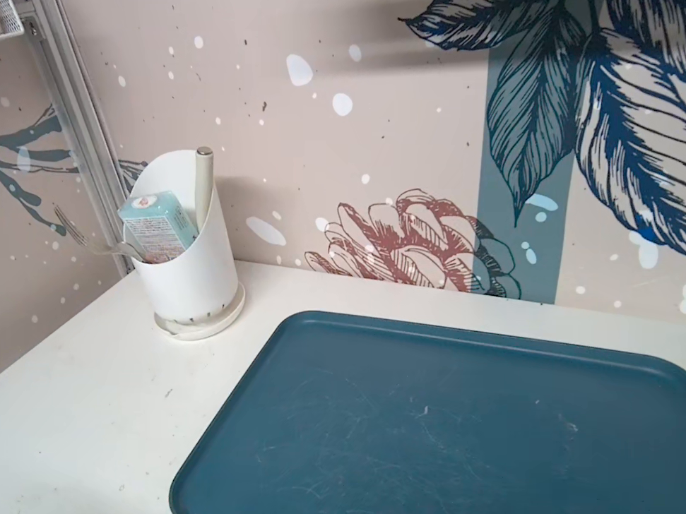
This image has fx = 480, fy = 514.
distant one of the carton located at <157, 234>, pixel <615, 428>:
the carton located at <157, 234>
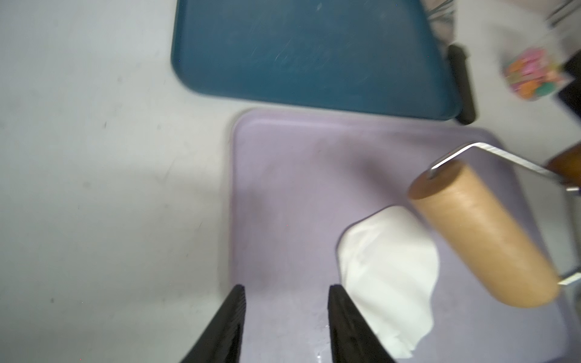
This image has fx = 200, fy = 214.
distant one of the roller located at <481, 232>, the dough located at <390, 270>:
the dough
